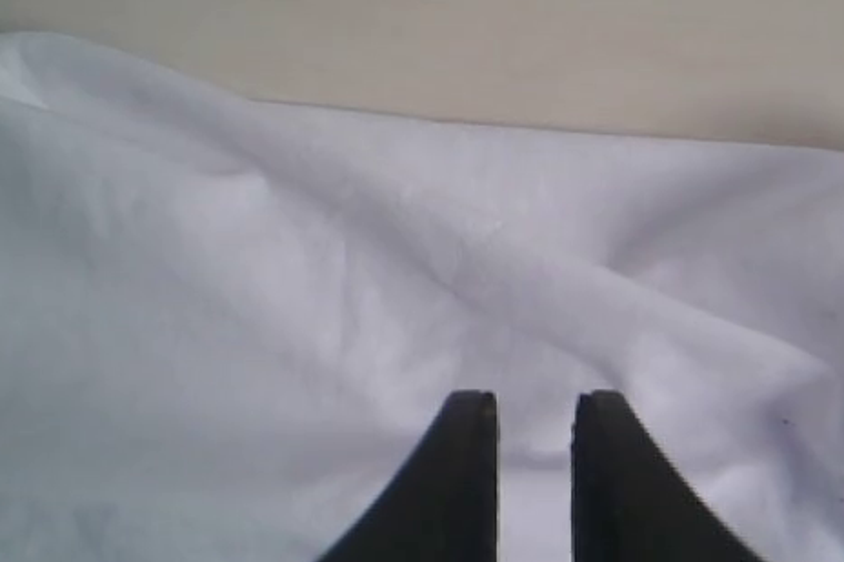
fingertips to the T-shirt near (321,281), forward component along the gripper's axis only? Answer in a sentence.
Measured along the approach axis, the fingertips are short of the T-shirt near (321,281) by 14.8 centimeters.

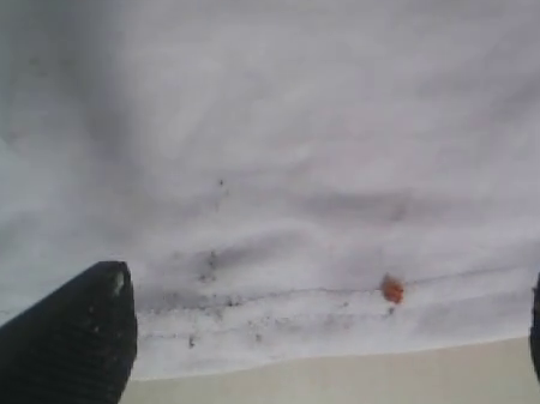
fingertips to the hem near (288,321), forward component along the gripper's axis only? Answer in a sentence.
Measured along the approach axis, the fingertips are short of the hem near (288,321) by 2.7 centimeters.

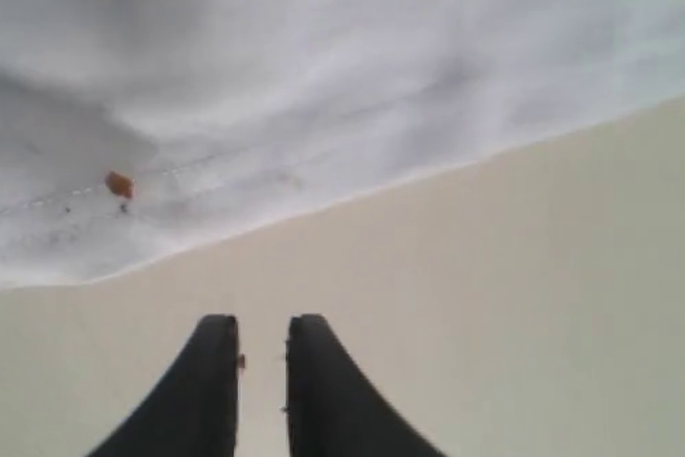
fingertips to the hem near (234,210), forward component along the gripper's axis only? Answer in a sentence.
Measured along the approach axis, the fingertips are short of the hem near (234,210) by 5.4 centimeters.

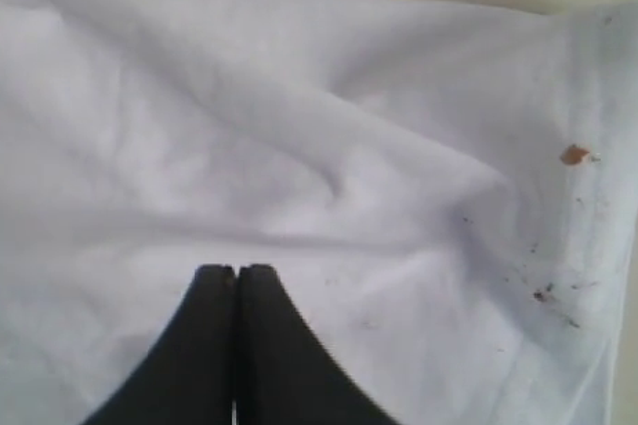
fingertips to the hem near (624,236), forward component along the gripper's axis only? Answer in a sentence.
Measured along the approach axis, the fingertips are short of the hem near (624,236) by 9.4 centimeters.

